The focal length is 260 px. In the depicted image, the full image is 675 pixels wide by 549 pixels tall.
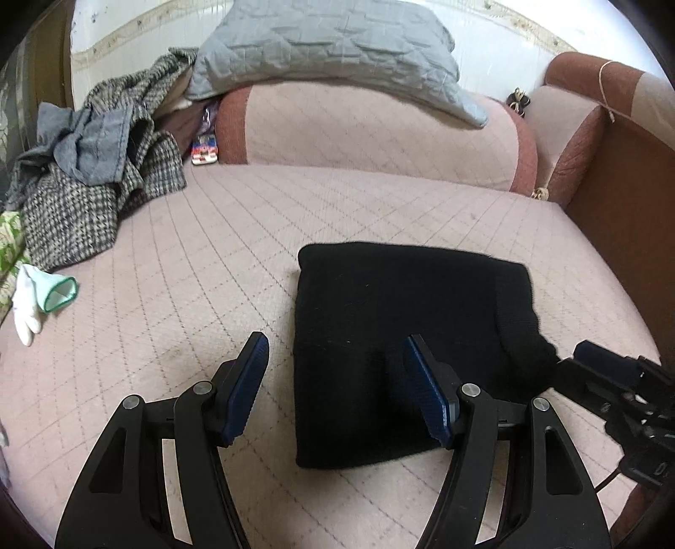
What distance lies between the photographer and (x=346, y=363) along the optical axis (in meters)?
0.137

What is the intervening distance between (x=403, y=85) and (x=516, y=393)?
541 mm

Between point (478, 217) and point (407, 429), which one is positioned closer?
point (407, 429)

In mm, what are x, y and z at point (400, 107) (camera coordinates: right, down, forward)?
(139, -350, 443)

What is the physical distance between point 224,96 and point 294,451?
676 millimetres

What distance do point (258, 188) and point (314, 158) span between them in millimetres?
173

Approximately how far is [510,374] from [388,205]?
0.962ft

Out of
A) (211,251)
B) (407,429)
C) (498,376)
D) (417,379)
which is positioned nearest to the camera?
(417,379)

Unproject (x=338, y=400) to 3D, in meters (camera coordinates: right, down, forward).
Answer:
(0.002, 0.064, 0.123)

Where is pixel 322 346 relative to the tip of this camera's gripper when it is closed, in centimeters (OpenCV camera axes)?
(-0.6, 0.4, 1.3)

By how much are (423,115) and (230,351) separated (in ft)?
1.782

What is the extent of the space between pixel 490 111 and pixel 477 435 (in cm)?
67.4

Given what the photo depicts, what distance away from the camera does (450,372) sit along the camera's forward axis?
0.086 metres

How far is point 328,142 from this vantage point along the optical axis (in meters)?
0.488

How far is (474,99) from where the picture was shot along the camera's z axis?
0.435m

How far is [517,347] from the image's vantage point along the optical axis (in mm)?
156

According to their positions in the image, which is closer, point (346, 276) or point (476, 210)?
point (346, 276)

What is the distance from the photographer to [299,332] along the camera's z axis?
15.5 cm

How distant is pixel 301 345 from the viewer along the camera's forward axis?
0.487 feet

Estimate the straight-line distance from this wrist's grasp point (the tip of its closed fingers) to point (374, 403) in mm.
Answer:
39

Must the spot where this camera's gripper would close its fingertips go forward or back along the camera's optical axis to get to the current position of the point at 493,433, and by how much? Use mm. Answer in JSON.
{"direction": "back", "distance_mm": 78}

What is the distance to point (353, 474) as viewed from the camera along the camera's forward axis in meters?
0.132

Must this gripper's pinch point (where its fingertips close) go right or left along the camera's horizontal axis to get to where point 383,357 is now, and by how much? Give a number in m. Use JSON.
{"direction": "right", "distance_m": 0.029}

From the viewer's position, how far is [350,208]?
359mm

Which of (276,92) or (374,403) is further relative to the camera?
(276,92)

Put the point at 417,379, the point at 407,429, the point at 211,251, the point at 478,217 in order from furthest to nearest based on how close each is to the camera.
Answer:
the point at 478,217 → the point at 211,251 → the point at 407,429 → the point at 417,379

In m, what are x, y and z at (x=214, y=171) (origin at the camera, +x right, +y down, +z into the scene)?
(-0.247, -0.220, 0.467)
